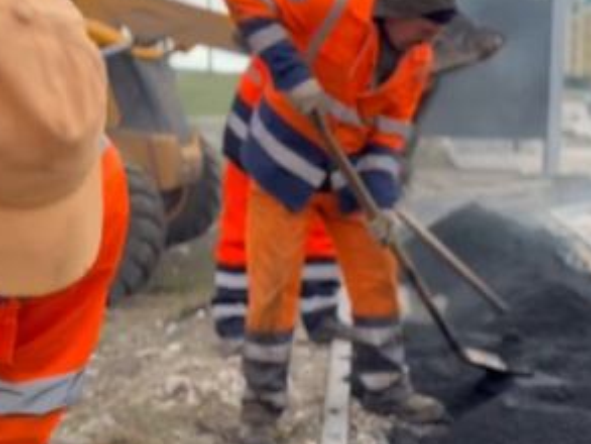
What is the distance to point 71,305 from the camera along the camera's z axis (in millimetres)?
1833

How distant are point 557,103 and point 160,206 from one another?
9.42 m

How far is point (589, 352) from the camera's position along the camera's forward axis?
544cm

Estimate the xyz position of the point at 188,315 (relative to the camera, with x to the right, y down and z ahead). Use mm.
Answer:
(-616, 547, 6557)

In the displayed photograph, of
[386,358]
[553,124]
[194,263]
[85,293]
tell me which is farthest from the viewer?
[553,124]

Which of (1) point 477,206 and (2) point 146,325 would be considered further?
(1) point 477,206

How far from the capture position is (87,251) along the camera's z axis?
1.57 meters

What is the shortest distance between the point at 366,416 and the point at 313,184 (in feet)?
3.37

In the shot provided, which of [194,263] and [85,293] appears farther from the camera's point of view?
[194,263]

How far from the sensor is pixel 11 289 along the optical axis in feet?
4.89

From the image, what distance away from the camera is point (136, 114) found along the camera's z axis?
7.34 m

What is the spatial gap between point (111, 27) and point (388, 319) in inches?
145

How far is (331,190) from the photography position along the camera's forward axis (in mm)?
4498

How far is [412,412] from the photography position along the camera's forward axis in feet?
14.9

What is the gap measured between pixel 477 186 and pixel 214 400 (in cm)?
930

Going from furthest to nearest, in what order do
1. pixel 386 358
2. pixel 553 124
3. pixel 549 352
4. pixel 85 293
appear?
pixel 553 124
pixel 549 352
pixel 386 358
pixel 85 293

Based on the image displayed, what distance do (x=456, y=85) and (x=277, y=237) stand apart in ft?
35.6

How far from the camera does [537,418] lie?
4.40 metres

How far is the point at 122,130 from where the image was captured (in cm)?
714

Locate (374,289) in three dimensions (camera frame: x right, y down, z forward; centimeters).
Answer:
(33, 28, 460)

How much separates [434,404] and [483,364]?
41cm

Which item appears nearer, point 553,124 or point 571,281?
point 571,281

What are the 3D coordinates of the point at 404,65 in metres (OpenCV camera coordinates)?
(0.43, -0.62, 4.38)
